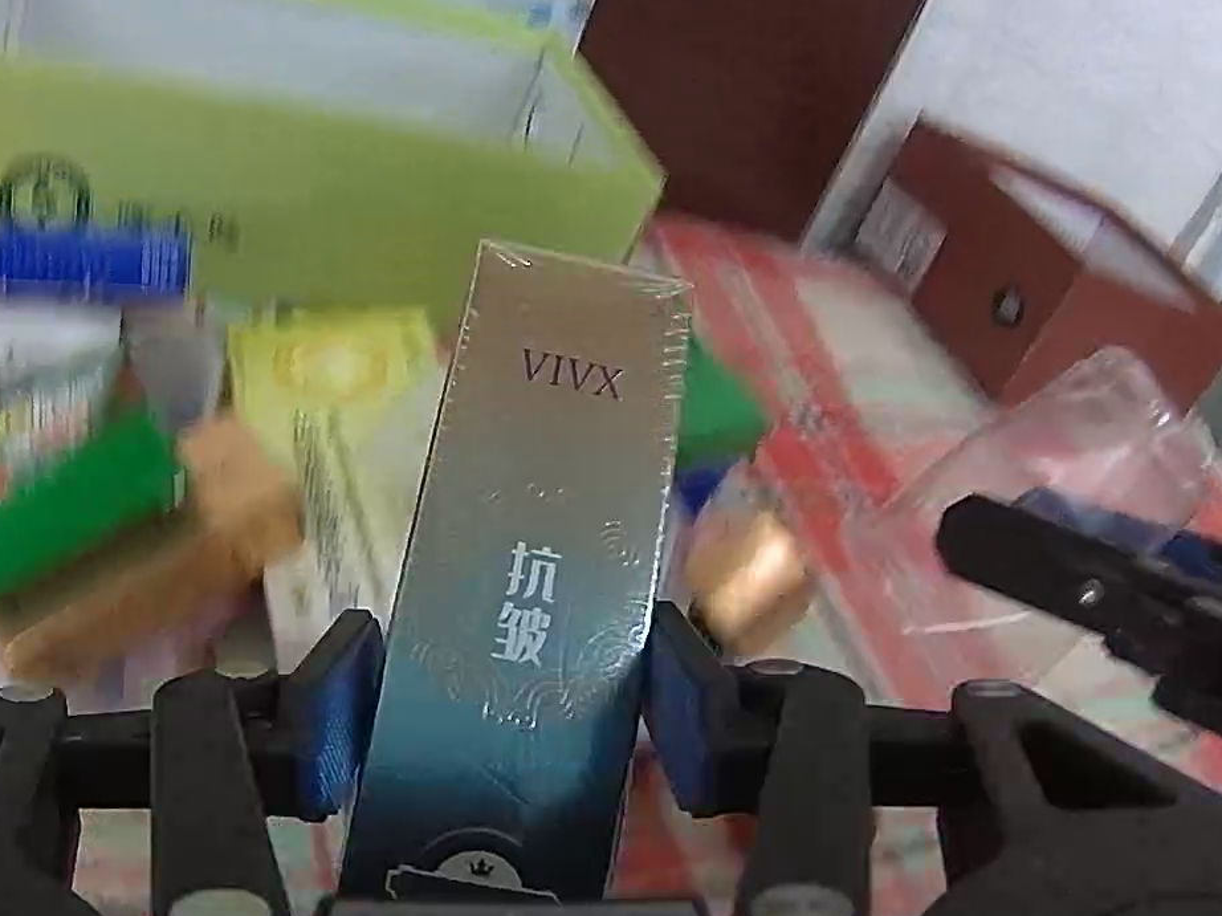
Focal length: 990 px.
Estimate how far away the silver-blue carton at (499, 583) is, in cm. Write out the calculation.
Real span ≈ 3.4 cm
Endpoints: (404, 564), (650, 614)
Apparent span = √((650 − 404)² + (614 − 564)²) = 251 px
Depth = focal length × real span / apparent span = 990 × 3.4 / 251 = 13.4 cm
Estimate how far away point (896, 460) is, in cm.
47.3
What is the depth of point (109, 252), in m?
0.240
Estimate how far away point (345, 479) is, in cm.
26.6
